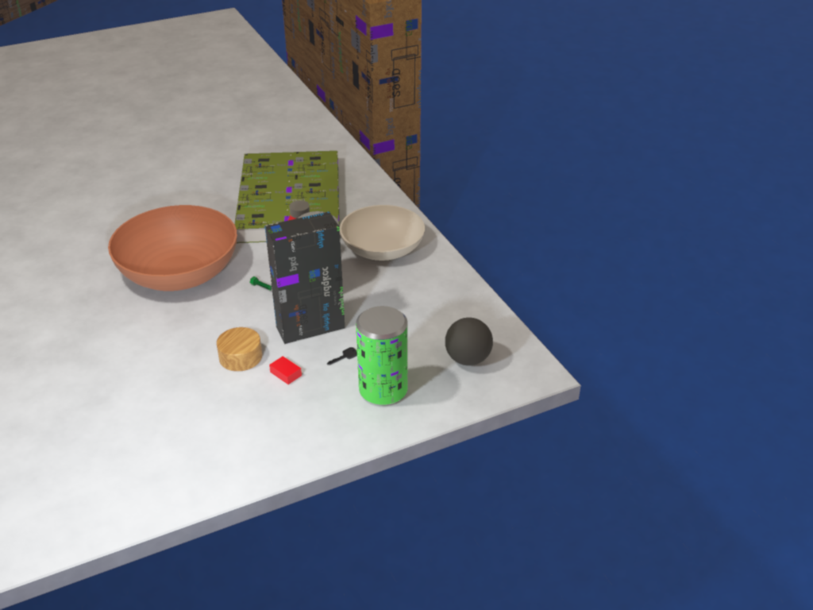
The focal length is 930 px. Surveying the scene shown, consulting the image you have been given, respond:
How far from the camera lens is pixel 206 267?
54.30 inches

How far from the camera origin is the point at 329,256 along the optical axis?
1275 mm

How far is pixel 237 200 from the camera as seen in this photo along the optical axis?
1.587m

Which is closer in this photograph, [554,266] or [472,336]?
[472,336]

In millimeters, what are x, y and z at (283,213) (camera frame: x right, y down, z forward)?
(-206, -153, 1555)

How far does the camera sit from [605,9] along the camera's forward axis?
488.9 centimetres

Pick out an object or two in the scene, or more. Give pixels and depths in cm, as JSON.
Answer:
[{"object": "ball", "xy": [468, 341], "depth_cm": 125.5}, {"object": "book", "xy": [283, 187], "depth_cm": 162.1}]

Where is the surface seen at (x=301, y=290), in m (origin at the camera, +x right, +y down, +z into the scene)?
(-0.145, -0.020, 1.290)

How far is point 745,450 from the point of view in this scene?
2446 millimetres

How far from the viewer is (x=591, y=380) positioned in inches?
104.71

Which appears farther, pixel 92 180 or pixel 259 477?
pixel 92 180

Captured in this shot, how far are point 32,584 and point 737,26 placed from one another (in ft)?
14.968

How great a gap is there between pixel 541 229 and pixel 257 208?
6.069 feet

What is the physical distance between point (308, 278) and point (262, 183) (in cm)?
40.8

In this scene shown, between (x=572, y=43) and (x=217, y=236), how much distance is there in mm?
3442

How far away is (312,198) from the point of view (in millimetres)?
1592

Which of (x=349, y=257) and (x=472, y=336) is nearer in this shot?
(x=472, y=336)

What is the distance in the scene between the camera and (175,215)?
1.515m
